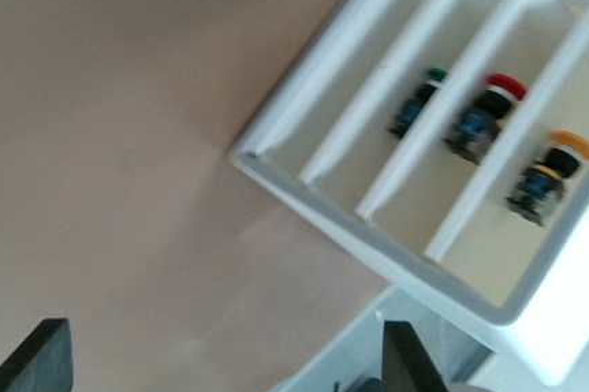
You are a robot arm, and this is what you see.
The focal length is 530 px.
Q1. Does steering the gripper right carry it away from the button at pixel 541,175? (Y/N)
A1. N

Q2. If the gripper's fingertips can travel only 0.5 m, is the red cap at pixel 489,108 out of reach? (Y/N)
A2. N

Q3. Tell me if the red cap at pixel 489,108 is up or down from the button at pixel 541,175 in this photo.
A3. up

